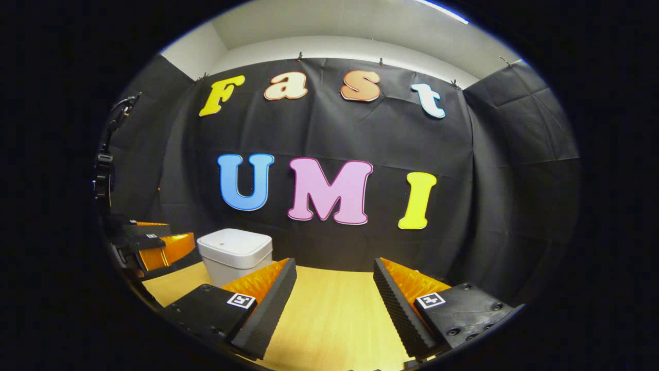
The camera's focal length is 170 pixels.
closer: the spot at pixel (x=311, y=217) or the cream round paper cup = cream round paper cup not found
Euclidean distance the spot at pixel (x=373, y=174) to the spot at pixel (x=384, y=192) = 10.3cm
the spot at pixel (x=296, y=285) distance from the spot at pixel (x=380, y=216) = 50.9cm
